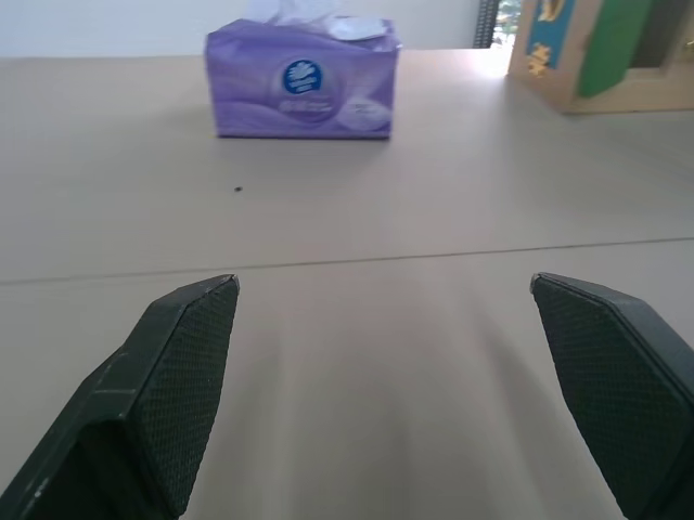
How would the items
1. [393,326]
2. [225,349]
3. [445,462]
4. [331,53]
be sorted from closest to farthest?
[225,349], [445,462], [393,326], [331,53]

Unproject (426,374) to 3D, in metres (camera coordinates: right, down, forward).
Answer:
(0.026, 0.037, 0.139)

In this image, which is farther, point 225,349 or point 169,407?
point 225,349

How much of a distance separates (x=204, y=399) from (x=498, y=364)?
100 millimetres

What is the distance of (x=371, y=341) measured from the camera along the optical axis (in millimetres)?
149

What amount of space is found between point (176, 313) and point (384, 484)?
0.243 feet

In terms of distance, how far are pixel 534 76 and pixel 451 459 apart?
37.8 centimetres

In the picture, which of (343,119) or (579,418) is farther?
(343,119)

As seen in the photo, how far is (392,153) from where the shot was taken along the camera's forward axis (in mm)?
285

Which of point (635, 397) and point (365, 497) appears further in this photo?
point (365, 497)

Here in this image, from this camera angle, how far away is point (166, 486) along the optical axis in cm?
6.2

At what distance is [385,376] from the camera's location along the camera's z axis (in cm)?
13.8

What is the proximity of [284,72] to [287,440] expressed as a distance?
0.749ft

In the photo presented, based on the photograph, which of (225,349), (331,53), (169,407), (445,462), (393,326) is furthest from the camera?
(331,53)

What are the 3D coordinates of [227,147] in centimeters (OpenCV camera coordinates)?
(-8.1, -7.7, 29.0)

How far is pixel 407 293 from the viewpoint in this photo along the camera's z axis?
17.1 centimetres

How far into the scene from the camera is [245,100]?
0.28 m

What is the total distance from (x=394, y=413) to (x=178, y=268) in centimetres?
11.1

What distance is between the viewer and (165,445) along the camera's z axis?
0.06 m

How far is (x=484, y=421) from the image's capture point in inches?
4.86

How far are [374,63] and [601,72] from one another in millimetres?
182

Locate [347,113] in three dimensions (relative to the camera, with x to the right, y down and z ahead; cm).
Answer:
(0.0, -10.0, 28.7)

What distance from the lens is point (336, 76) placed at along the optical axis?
271mm
